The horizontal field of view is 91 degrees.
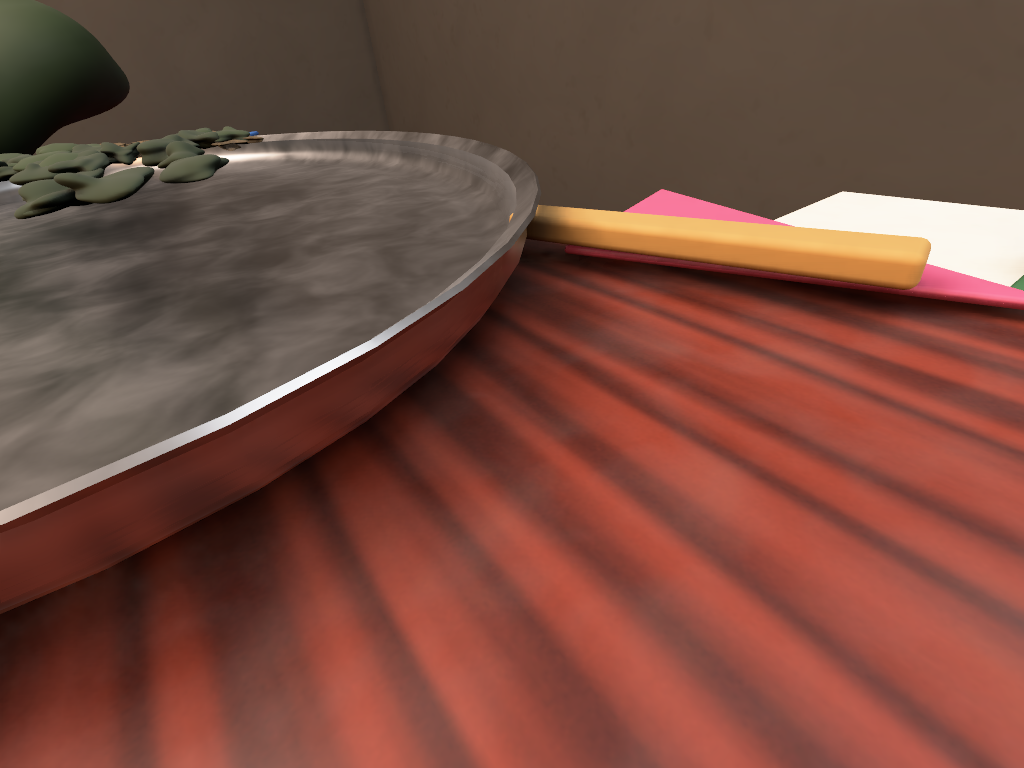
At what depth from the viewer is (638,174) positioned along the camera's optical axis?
1.548 meters

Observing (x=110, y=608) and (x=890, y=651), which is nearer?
(x=890, y=651)

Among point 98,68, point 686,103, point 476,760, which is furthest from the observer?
point 686,103

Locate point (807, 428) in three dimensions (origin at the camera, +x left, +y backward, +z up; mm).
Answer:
(-107, -181, -16)

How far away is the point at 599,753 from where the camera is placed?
0.338 feet

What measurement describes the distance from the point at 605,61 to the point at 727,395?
1617 millimetres

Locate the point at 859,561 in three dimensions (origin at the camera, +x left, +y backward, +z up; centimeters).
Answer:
(-9.3, -13.4, -4.8)

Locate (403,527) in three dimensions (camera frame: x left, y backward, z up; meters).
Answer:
(0.035, -0.160, -0.046)

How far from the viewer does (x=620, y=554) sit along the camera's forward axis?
0.470 feet

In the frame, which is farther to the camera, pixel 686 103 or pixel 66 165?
pixel 686 103

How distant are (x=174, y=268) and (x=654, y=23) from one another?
1.410 m

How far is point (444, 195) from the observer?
1.816 ft

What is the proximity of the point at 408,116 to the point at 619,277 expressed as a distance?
265.9 centimetres

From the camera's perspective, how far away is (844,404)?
0.190 m

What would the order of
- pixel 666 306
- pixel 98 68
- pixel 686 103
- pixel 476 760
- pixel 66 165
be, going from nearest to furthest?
pixel 476 760 < pixel 666 306 < pixel 66 165 < pixel 98 68 < pixel 686 103

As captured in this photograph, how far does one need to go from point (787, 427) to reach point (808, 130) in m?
1.249

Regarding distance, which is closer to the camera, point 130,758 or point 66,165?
point 130,758

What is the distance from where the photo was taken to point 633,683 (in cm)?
11.4

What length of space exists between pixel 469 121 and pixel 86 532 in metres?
2.341

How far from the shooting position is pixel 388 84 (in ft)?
8.526

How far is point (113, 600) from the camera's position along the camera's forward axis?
14.7cm

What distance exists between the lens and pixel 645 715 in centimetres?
10.8

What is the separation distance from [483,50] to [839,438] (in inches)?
85.37
